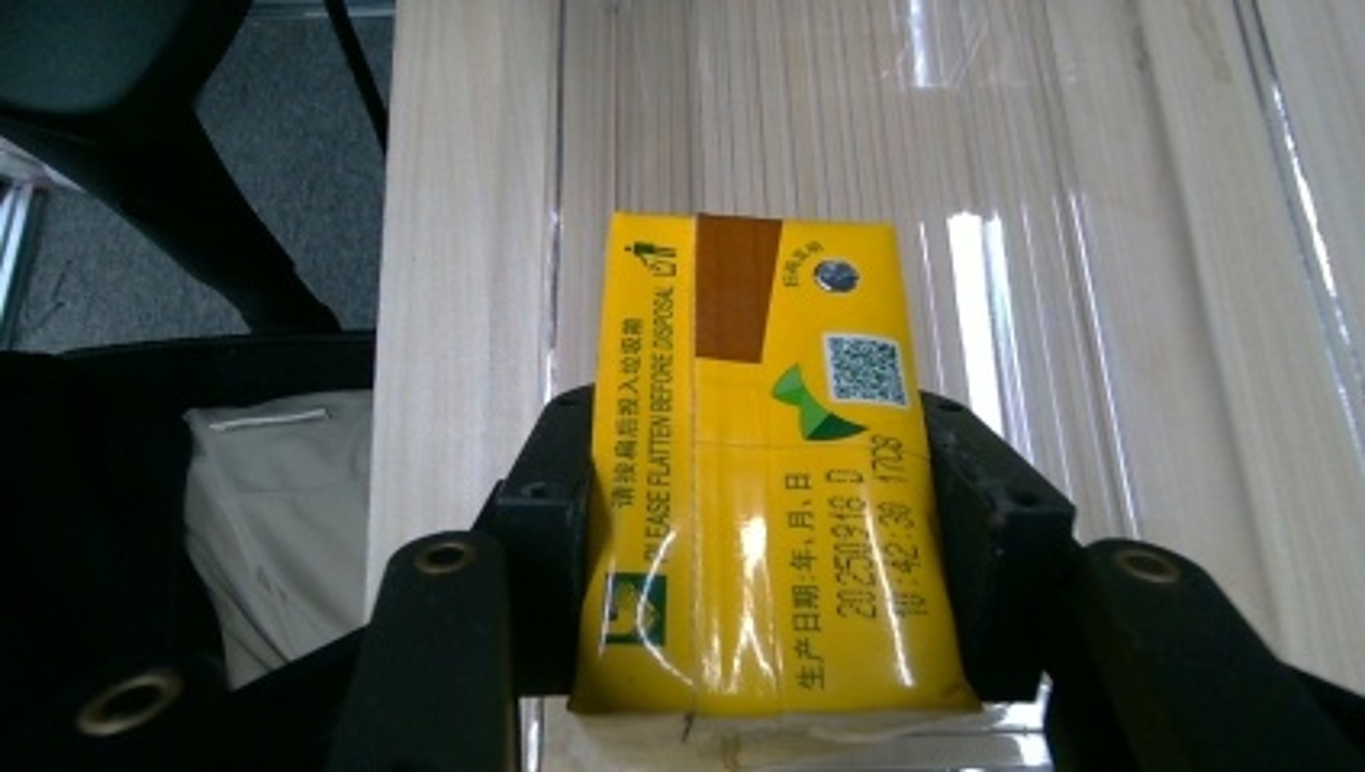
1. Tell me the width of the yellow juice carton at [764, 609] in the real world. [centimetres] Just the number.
3.4
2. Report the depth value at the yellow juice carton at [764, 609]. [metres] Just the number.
0.064
